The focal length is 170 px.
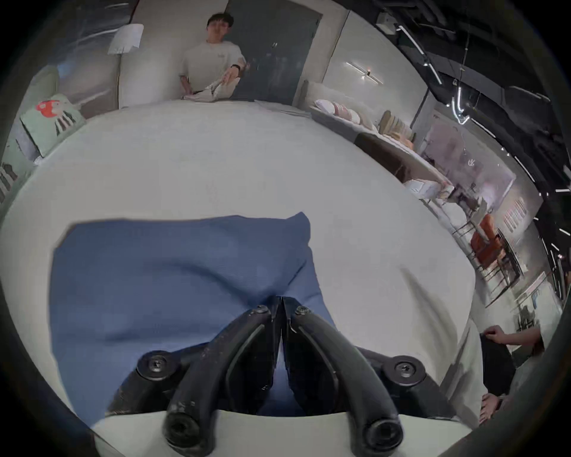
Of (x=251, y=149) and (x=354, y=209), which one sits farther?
(x=251, y=149)

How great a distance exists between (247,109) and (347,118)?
7.740 feet

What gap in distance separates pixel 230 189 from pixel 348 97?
11.255 feet

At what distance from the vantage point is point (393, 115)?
121.25 inches

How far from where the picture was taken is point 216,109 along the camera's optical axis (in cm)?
57.8

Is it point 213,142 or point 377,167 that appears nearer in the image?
point 213,142

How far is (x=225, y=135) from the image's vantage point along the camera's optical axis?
35.1 centimetres

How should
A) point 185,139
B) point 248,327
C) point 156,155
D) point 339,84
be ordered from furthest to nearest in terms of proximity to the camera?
point 339,84, point 185,139, point 156,155, point 248,327

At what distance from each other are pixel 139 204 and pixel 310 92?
9.726ft

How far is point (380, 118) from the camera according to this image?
3123mm

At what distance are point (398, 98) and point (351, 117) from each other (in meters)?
2.28

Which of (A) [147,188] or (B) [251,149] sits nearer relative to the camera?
(A) [147,188]

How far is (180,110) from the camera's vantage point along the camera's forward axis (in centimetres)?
48.8

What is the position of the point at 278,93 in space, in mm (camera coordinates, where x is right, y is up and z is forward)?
(-120, 2175, 2175)

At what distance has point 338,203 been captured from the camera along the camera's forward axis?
270mm

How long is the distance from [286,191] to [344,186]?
143mm

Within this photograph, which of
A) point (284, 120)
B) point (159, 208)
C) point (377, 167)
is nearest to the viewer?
point (159, 208)

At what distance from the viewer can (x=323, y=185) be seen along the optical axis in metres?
0.29

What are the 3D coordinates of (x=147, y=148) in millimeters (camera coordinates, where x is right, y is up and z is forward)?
(-276, 159, 239)

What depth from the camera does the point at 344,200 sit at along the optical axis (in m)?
0.28

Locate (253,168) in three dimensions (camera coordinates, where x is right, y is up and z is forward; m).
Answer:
(-0.054, 0.099, 0.268)

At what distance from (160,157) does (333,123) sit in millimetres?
2188

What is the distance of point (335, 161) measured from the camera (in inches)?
16.33
